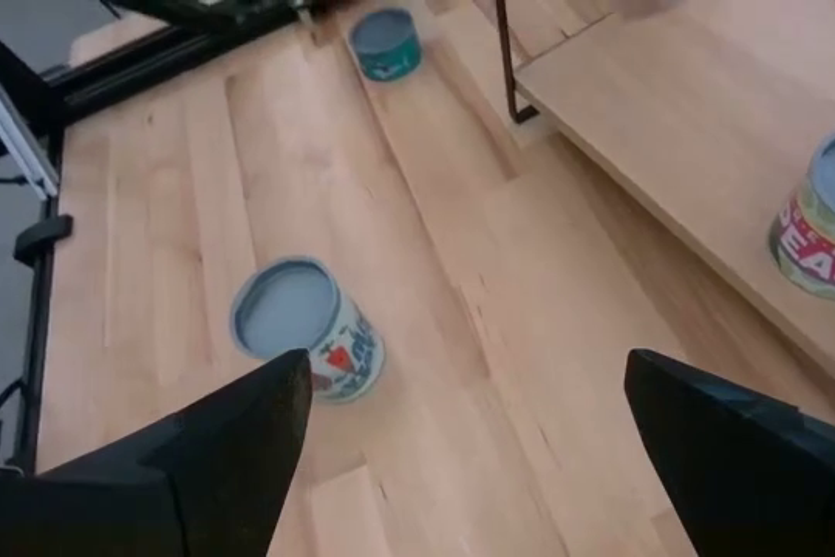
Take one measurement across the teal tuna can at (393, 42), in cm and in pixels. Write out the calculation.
Physical size ≈ 5.8 cm
Edge pixels: (356, 55), (416, 35)
Size in the image = √((416 - 356)² + (55 - 35)²) = 63 px
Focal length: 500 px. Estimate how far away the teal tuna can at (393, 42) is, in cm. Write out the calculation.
Depth = focal length · physical size / size in the image = 500 · 5.8 / 63 = 46.0 cm
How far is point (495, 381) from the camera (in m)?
0.317
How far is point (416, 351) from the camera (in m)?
0.338
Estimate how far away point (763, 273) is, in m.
0.266
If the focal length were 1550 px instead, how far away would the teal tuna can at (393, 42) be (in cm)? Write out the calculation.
Depth = focal length · physical size / size in the image = 1550 · 5.8 / 63 = 142.7 cm
